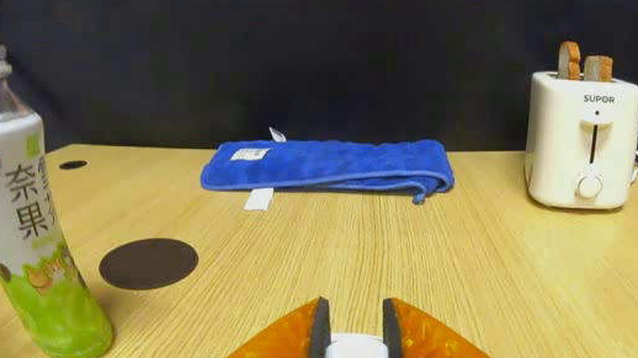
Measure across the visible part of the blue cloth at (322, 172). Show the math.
Physical size ~ 35.4 cm
Opposite edges: (202, 172), (452, 172)
Apparent size = 452 - 202 = 250 px
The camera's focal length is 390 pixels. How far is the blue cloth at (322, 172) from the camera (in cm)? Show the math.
Depth = focal length * physical size / apparent size = 390 * 35.4 / 250 = 55.2 cm
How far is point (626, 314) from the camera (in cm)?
20.5
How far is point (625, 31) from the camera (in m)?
0.524
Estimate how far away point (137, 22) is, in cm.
64.4
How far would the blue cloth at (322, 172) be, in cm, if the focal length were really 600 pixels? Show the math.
Depth = focal length * physical size / apparent size = 600 * 35.4 / 250 = 85.0 cm
